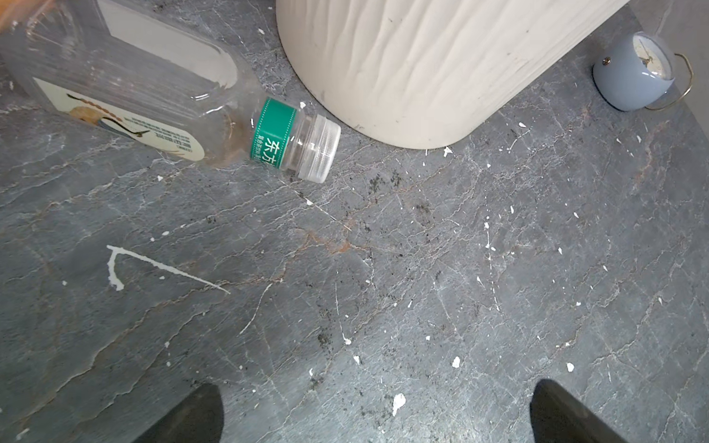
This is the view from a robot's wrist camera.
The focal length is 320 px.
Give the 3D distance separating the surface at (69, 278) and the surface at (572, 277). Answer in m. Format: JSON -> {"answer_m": 0.374}
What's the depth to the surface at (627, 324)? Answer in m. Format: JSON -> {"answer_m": 0.288}
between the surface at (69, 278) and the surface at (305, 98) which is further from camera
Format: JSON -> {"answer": "surface at (305, 98)"}
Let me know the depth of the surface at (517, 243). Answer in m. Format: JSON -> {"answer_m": 0.279}
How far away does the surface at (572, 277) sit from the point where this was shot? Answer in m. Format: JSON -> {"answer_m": 0.286}
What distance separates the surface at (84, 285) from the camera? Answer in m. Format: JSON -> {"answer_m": 0.184}
